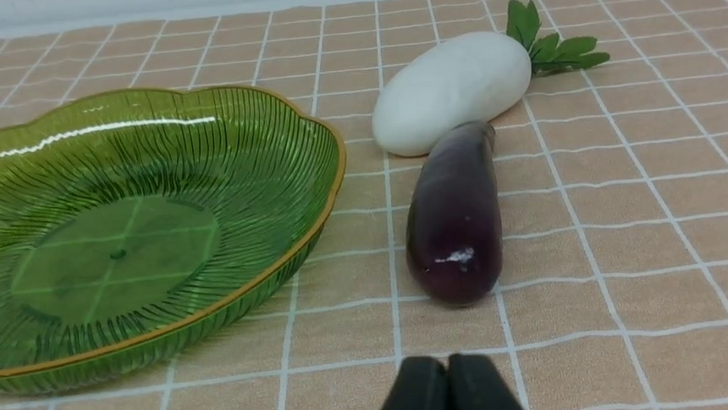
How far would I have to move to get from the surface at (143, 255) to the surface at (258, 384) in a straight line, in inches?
4.9 inches.
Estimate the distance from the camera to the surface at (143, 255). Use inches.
16.2 inches.
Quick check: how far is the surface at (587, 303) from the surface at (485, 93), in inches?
6.6 inches.
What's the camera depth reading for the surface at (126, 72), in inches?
24.9 inches.
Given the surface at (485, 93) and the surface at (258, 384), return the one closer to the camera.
The surface at (258, 384).
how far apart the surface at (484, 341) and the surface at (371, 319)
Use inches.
2.1 inches.
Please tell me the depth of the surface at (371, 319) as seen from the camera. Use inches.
13.6 inches.
